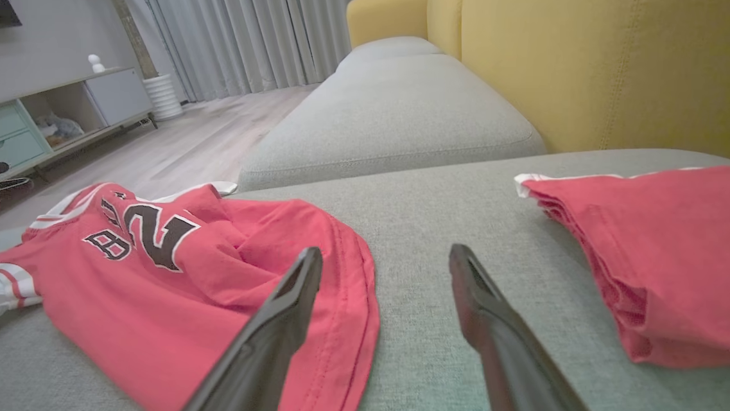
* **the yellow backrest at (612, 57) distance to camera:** 42.8 centimetres
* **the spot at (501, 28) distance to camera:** 83.7 centimetres
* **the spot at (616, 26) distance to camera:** 41.3 centimetres
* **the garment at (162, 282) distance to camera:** 21.5 centimetres
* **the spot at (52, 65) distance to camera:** 230.1 centimetres
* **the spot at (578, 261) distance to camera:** 19.1 centimetres
